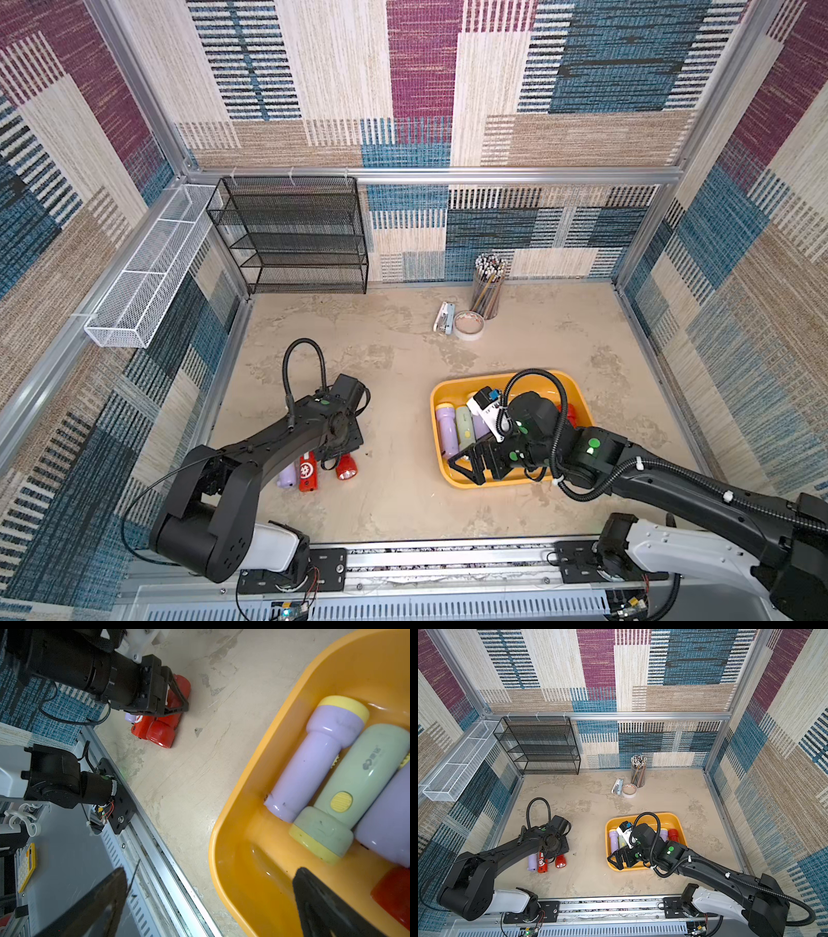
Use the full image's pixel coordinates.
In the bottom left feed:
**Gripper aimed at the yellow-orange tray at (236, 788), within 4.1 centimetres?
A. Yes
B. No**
A

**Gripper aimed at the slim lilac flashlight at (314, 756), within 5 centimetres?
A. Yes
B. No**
B

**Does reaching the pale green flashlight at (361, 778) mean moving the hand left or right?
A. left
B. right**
B

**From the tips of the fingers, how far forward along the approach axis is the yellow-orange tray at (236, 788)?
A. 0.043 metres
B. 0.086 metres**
B

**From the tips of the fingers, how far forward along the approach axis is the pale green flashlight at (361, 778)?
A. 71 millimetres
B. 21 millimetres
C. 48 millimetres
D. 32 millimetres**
A

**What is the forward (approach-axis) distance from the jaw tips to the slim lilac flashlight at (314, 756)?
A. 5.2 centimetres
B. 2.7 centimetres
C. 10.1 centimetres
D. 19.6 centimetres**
C

